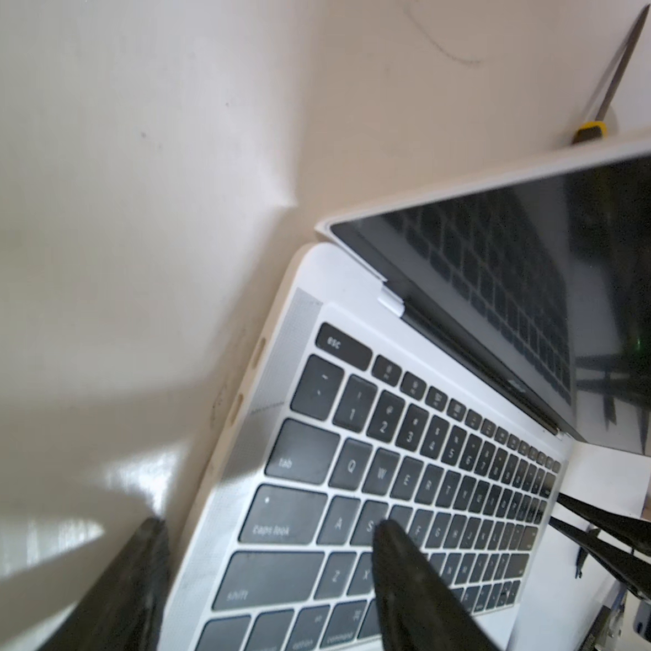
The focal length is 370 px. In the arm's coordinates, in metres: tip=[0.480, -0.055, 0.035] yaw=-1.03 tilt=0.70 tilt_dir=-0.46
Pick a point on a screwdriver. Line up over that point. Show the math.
Screwdriver: at (621, 75)
Going straight down, the gripper lands at: (254, 519)
Gap right in the picture ~ 0.275 m
Gap up in the picture ~ 0.185 m
Picture right, in the arm's axes = (cos(yaw), sin(yaw)) = (cos(-1.03), sin(-1.03)) = (0.515, -0.857)
Picture up, in the arm's axes = (-sin(yaw), cos(yaw)) = (0.857, 0.515)
Move = gap right * picture right + gap up * picture up = 0.275 * (0.515, -0.857) + 0.185 * (0.857, 0.515) = (0.300, -0.140) m
New position = tip + move = (0.480, -0.055) + (0.300, -0.140) = (0.780, -0.195) m
Length of the move = sqrt(0.300**2 + (-0.140)**2) = 0.331 m
Lined up before moving (within 0.02 m)? 0.331 >= 0.02, so no
